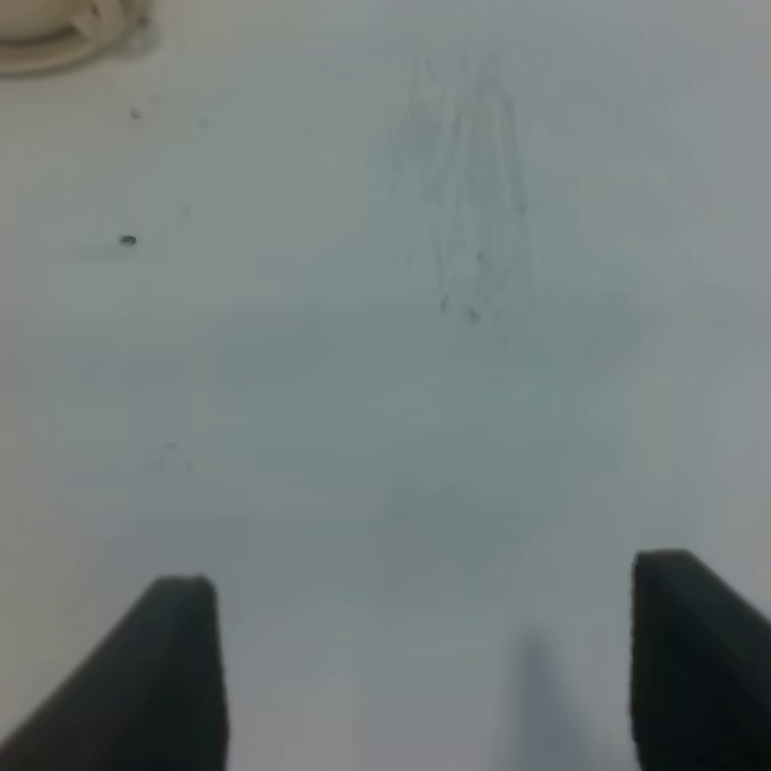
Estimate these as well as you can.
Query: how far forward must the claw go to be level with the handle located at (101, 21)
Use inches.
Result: 16.5 inches.
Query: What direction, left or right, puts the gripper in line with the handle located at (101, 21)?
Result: Left.
